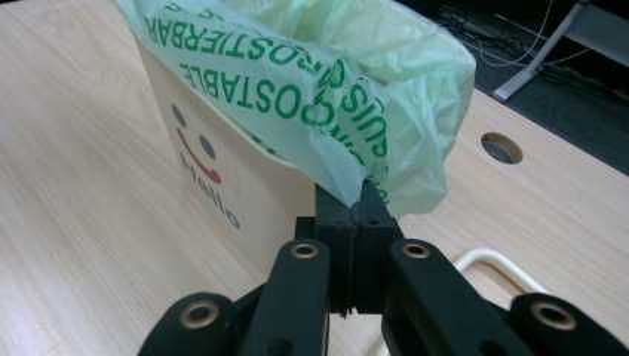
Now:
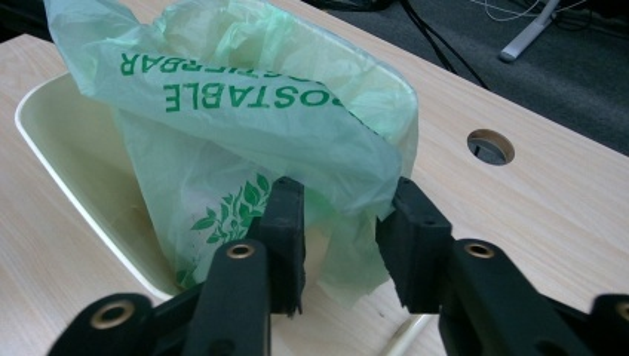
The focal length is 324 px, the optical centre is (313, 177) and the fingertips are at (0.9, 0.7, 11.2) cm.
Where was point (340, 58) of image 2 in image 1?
[404, 24]
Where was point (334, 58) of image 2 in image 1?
[398, 24]
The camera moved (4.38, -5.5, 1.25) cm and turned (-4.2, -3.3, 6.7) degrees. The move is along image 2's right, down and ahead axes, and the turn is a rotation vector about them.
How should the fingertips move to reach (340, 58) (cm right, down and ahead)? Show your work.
Match in image 1: (404, 24)
Lens distortion: small
With the camera's turn undone = (404, 24) rotated by (4.2, 3.3, -6.7) degrees = (407, -20)
Disparity in y = -20 - 58 = -78 px
Pixels from centre = -20 - 177 = -197 px
Depth = (focal length * move down - pixels from centre * move ahead) / disparity = (324 * (-5.5) - (-197) * 1.25) / (-78) = (-1782 - (-246.25)) / (-78) = -1535.75 / (-78) = 19.7 cm
Right of the camera = (x - centre x) * depth / focal length = (340 - 313) * 19.7 / 324 = 1.6 cm
Down from the camera = (y - centre y) * depth / focal length = (58 - 177) * 19.7 / 324 = -7.2 cm
From the fingertips = (right, down, depth) - fingertips = (1.6, -7.2, 19.7) - (0.9, 0.7, 11.2) = (0.7, -7.9, 8.5) cm
Between the fingers? no
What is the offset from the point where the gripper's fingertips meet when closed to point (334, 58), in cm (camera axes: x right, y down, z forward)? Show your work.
Match in image 1: (398, 24)
Lens distortion: small
With the camera's turn undone = (398, 24) rotated by (4.2, 3.3, -6.7) degrees = (401, -20)
Disparity in y = -20 - 58 = -78 px
Pixels from centre = -20 - 177 = -197 px
Depth = (focal length * move down - pixels from centre * move ahead) / disparity = (324 * (-5.5) - (-197) * 1.25) / (-78) = (-1782 - (-246.25)) / (-78) = -1535.75 / (-78) = 19.7 cm
Right of the camera = (x - centre x) * depth / focal length = (334 - 313) * 19.7 / 324 = 1.3 cm
Down from the camera = (y - centre y) * depth / focal length = (58 - 177) * 19.7 / 324 = -7.2 cm
From the fingertips = (right, down, depth) - fingertips = (1.3, -7.2, 19.7) - (0.9, 0.7, 11.2) = (0.4, -7.9, 8.5) cm
Between the fingers? no
